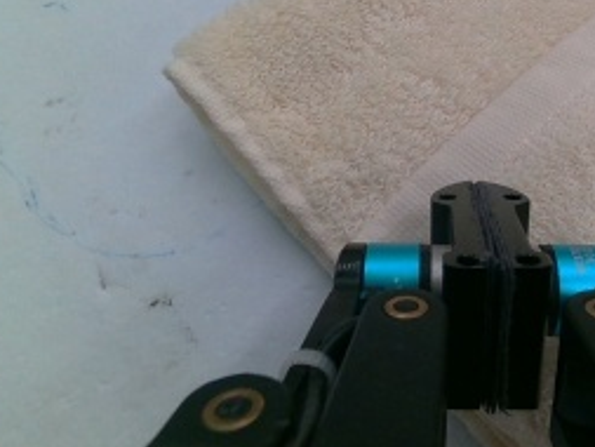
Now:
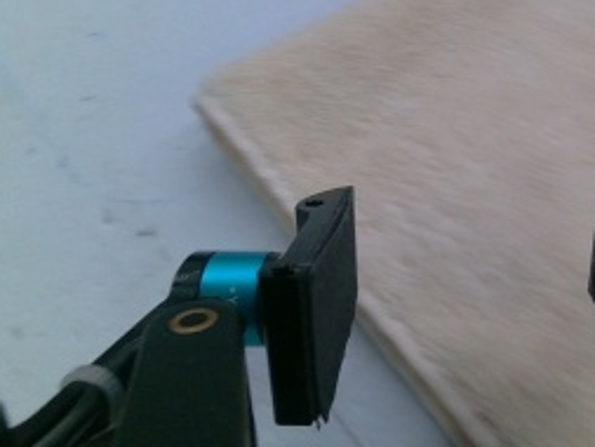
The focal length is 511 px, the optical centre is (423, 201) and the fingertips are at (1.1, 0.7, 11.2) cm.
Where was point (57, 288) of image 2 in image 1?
[48, 390]
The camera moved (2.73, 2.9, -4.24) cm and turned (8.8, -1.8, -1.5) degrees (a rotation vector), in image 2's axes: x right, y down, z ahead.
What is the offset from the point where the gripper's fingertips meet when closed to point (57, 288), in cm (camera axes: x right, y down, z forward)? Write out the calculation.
Match in image 1: (48, 390)
Lens distortion: small
With the camera's turn undone = (48, 390) rotated by (-8.8, 1.8, 1.5) degrees = (41, 469)
Shift in y = 469 - 288 = 181 px
Pixels from centre = 469 - 201 = 268 px
Depth = (focal length * move down - pixels from centre * move ahead) / shift = (511 * 2.9 - 268 * (-4.24)) / 181 = (1481.9 - (-1136.32)) / 181 = 2618.22 / 181 = 14.5 cm
Right of the camera = (x - centre x) * depth / focal length = (57 - 423) * 14.5 / 511 = -10.4 cm
Down from the camera = (y - centre y) * depth / focal length = (288 - 201) * 14.5 / 511 = 2.5 cm
Offset = (right, down, depth) - fingertips = (-10.4, 2.5, 14.5) - (1.1, 0.7, 11.2) = (-11.5, 1.8, 3.3) cm
If I closed now, would that point be between the fingertips? no
